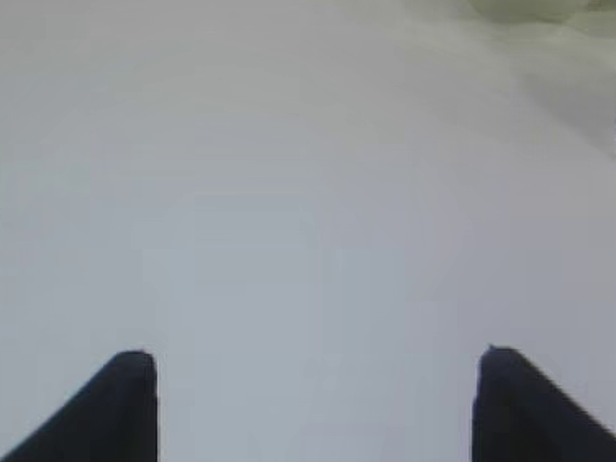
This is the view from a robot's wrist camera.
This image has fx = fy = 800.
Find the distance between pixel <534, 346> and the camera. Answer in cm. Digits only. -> 39.6
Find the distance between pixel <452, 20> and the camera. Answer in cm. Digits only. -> 55.1
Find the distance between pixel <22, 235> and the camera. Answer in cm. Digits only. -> 43.8
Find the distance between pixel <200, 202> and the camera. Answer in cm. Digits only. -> 45.3
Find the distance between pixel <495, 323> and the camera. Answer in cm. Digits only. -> 40.4
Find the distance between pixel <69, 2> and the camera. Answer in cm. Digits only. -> 56.6
